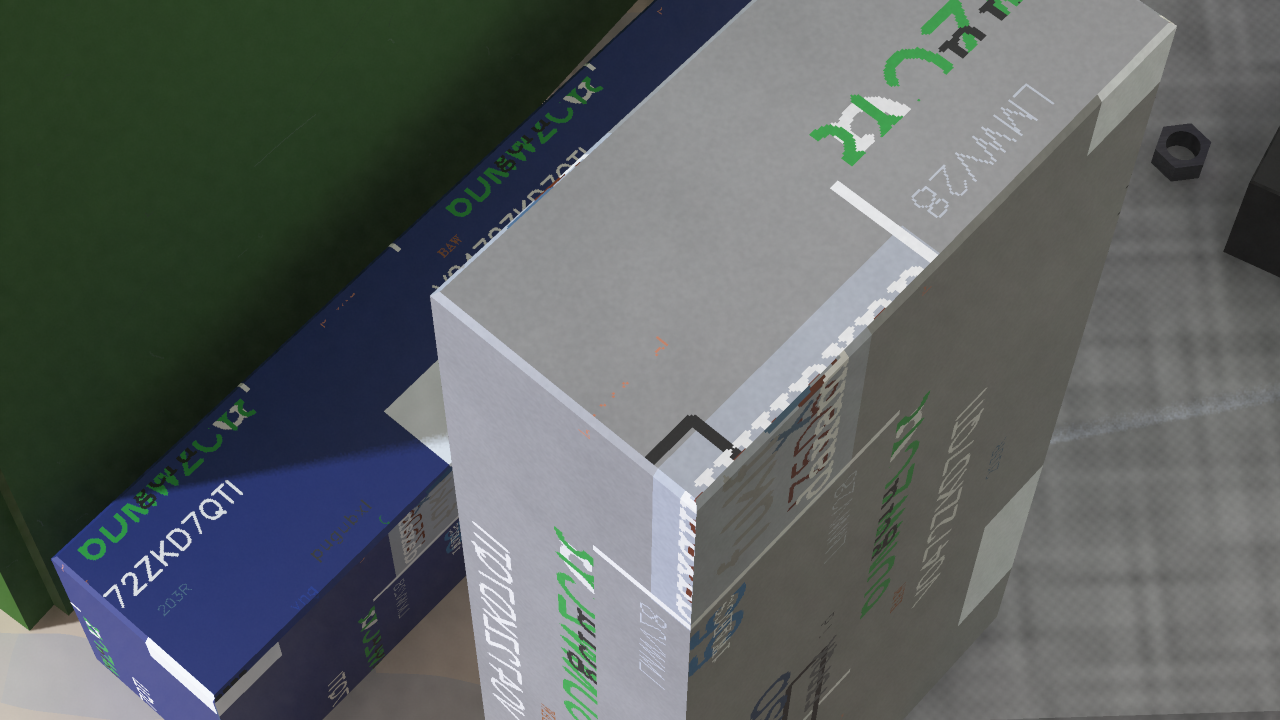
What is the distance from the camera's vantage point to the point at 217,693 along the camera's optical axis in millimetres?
417

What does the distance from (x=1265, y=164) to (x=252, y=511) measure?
195 millimetres

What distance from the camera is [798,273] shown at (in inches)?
11.73

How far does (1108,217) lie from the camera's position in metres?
0.348

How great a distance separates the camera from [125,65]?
384 mm

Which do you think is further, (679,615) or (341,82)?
(341,82)

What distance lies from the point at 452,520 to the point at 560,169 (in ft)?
0.210

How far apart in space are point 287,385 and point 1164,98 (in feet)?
0.624

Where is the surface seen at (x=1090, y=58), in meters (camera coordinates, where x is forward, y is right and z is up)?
(0.312, 0.053, 0.035)

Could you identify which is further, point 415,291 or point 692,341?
point 415,291

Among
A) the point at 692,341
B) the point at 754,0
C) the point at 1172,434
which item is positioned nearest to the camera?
the point at 692,341

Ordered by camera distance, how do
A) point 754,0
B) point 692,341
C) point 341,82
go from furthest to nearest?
1. point 341,82
2. point 754,0
3. point 692,341

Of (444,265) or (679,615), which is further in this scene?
(444,265)

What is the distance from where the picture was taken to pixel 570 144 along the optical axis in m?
0.466

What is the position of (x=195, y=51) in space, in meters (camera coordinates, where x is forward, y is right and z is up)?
(0.398, -0.066, 0.046)

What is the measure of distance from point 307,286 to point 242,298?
0.071 feet

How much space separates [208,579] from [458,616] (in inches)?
2.30

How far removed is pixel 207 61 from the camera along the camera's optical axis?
40.3cm

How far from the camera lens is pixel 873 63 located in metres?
0.312

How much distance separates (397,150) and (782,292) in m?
0.193

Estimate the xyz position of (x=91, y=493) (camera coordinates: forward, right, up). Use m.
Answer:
(0.451, -0.093, -0.023)

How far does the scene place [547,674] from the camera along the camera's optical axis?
0.369 meters

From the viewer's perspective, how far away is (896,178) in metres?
0.304
